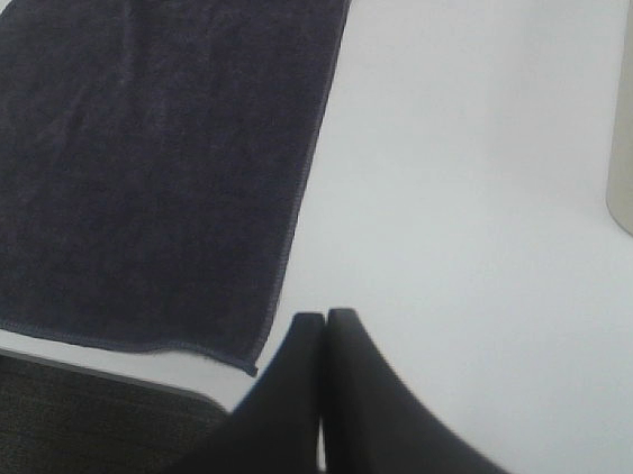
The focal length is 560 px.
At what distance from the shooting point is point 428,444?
0.07 meters

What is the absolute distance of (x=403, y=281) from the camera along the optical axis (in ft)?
1.22

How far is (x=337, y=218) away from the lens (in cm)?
39.6

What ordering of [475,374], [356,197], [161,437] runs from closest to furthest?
[475,374] < [356,197] < [161,437]

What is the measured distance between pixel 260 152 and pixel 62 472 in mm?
934

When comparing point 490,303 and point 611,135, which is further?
point 611,135

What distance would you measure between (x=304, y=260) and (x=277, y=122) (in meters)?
0.13

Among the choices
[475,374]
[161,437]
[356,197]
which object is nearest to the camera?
[475,374]

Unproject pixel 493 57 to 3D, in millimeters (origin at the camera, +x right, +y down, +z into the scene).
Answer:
(152, -154, 477)

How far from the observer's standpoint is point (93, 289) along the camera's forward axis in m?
0.37

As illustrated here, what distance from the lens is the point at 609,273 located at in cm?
37.0

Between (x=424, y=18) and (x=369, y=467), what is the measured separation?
0.50 m

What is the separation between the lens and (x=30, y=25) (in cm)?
50.6

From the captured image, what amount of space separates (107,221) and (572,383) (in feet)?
1.04

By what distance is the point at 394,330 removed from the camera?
35.3 centimetres

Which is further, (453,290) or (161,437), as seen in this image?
(161,437)

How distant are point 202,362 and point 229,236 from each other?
8.8 centimetres

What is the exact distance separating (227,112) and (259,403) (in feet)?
1.28

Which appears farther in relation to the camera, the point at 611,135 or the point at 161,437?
the point at 161,437

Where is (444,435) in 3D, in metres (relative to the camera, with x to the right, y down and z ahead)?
(0.017, 0.026, 0.075)

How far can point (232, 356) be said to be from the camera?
1.130 feet

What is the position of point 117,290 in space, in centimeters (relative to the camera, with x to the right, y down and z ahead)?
(-12.8, 3.4, 36.9)

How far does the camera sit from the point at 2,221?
15.69 inches
